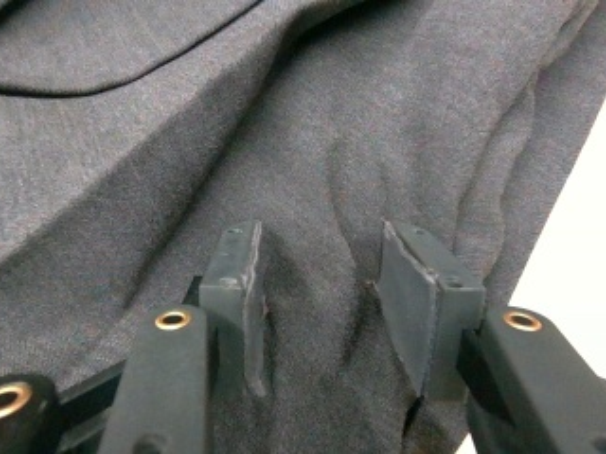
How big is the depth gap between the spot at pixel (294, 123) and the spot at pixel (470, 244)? ~1.0 inches
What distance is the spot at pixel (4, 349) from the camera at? ~3.6 inches
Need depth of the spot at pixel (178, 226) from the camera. ~4.5 inches
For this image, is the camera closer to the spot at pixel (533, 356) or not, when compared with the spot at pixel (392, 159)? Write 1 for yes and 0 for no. 1
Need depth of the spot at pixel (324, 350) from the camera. ~3.9 inches
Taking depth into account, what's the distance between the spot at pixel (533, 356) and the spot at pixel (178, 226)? ~3.5 inches
